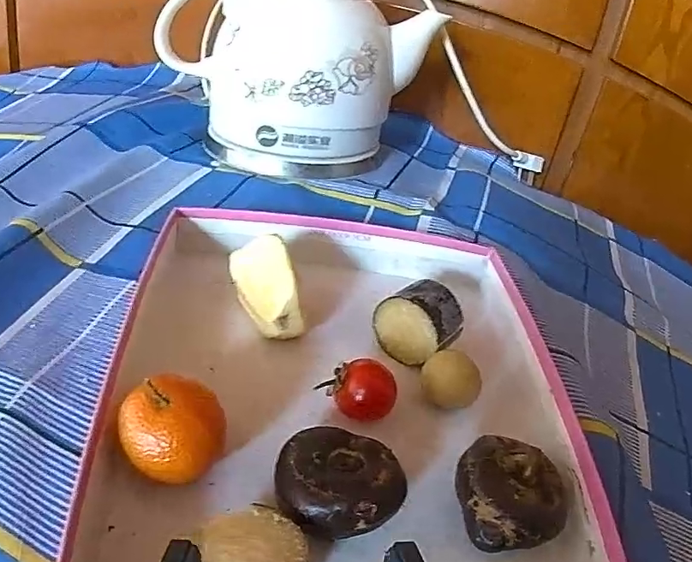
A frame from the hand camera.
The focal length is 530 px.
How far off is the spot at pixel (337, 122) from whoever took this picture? ~39.5 centimeters
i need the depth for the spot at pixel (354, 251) ~30.4 centimeters
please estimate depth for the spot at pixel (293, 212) ~35.8 centimeters
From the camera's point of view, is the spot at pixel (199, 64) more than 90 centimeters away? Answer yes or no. no
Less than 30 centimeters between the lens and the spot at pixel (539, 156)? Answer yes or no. no
